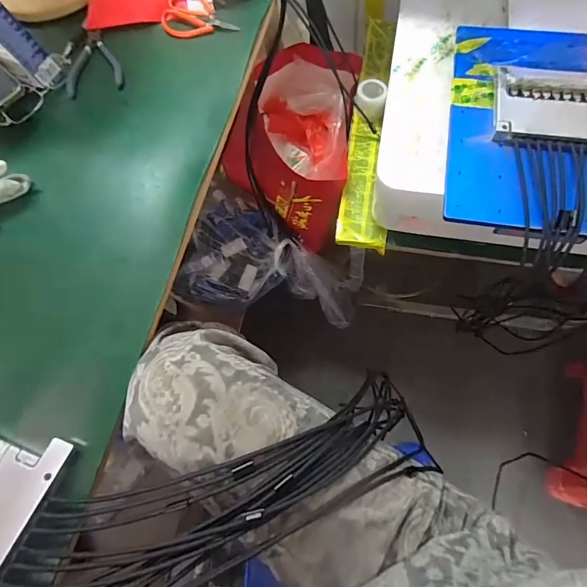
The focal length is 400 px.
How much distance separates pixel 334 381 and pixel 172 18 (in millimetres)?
853

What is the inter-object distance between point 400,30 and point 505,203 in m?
0.340

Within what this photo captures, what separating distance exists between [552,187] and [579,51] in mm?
232

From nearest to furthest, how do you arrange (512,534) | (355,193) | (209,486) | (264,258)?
(209,486)
(512,534)
(355,193)
(264,258)

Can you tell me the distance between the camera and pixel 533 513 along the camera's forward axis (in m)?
0.971

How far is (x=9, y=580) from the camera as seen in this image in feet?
1.179

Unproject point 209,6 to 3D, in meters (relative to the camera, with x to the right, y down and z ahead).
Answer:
(-0.119, -0.415, 0.534)

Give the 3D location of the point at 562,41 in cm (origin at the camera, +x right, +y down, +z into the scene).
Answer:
(36.3, -33.9, 47.6)

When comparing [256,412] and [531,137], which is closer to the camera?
[256,412]

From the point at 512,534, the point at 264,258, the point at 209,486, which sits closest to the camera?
the point at 209,486

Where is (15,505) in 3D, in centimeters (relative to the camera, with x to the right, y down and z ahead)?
(-23.4, 17.5, 37.5)

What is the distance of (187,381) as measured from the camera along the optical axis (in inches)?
14.60

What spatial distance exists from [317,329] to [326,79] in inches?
23.17

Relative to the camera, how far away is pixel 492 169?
435 mm

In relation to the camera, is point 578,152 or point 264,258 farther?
point 264,258

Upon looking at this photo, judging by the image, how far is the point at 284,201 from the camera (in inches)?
28.28

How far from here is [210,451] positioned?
0.363 metres

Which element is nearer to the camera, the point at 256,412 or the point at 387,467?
the point at 256,412

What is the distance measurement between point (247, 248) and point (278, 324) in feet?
0.910

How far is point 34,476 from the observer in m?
0.377

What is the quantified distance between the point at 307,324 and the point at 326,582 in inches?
25.53

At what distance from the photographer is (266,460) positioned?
372 mm

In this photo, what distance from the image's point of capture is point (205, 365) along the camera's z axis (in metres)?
0.380
